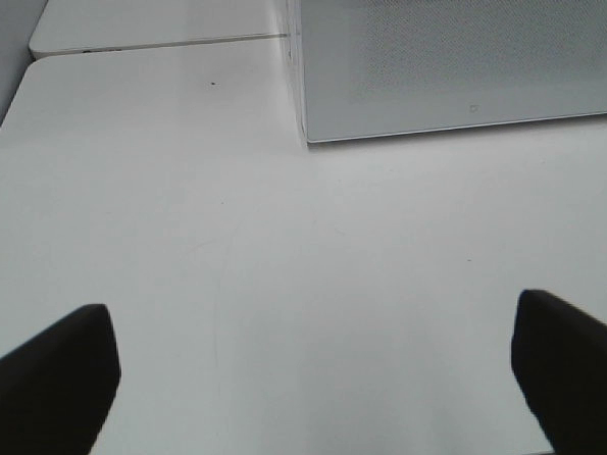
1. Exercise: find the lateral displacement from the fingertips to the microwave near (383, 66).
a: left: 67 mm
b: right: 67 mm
b
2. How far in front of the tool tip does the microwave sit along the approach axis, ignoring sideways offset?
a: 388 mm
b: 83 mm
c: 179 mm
a
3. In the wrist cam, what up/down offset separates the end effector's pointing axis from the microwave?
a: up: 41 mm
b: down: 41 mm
a
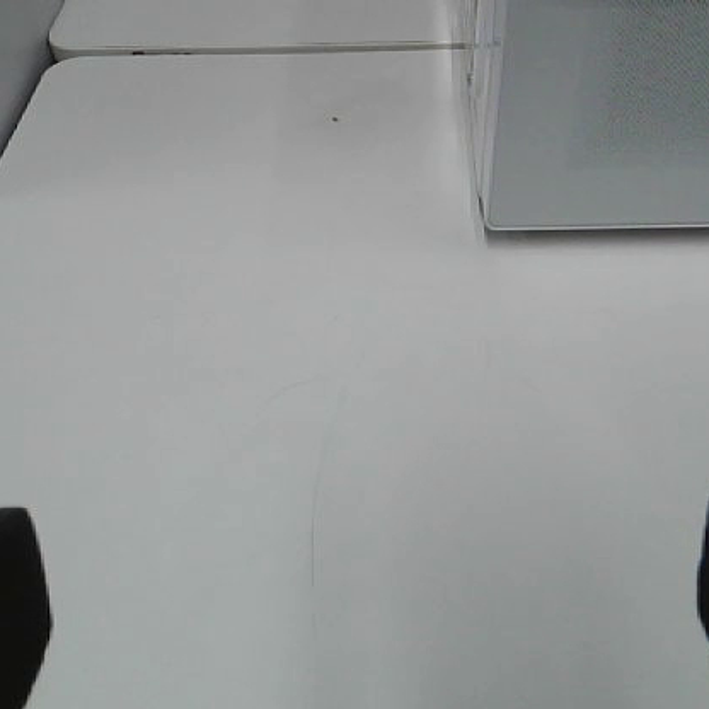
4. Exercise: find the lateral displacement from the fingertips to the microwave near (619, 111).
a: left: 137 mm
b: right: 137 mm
b
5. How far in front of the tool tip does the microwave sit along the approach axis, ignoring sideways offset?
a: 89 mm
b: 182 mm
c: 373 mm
c
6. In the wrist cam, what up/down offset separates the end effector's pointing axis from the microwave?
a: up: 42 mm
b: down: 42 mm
a
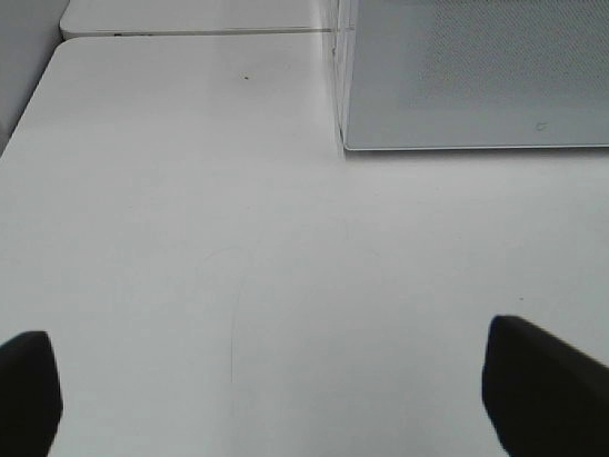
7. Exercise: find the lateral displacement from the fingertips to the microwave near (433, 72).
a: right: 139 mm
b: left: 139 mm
a
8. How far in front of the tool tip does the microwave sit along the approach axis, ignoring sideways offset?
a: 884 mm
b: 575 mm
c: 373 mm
c
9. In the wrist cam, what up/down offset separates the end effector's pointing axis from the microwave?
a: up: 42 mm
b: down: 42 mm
a
